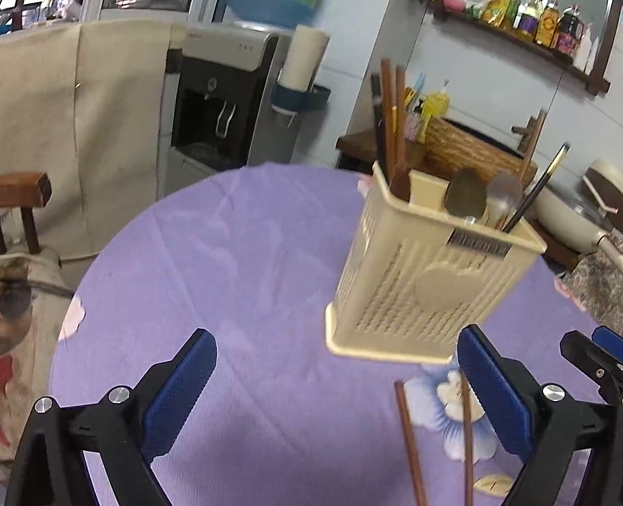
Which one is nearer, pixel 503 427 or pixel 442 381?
pixel 503 427

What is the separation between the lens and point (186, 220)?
36.3 centimetres

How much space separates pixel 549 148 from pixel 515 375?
1266mm

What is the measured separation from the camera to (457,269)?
0.206 m

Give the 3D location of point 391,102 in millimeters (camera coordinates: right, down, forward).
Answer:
(57, -110, 205)

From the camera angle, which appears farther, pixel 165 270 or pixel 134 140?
pixel 134 140

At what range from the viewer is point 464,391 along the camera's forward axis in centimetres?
25.6

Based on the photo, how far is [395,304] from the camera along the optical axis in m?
0.230

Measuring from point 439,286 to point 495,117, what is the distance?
3.645 feet

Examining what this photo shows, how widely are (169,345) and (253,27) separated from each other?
79.5 cm

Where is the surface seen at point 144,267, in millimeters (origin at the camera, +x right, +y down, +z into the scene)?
(-172, 16, 289)

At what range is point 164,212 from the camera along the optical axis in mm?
365

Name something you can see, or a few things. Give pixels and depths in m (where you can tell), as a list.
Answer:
- water dispenser [232,102]
- purple flowered tablecloth [247,286]: 0.309 m
- black-handled utensil [539,187]: 0.218 m
- cream plastic utensil holder [420,286]: 0.215 m

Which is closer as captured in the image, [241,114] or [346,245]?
[346,245]

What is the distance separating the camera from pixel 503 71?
87.0 centimetres

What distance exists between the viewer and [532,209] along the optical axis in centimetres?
81.8

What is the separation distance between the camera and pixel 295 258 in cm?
36.2

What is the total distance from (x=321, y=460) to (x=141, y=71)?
956 mm
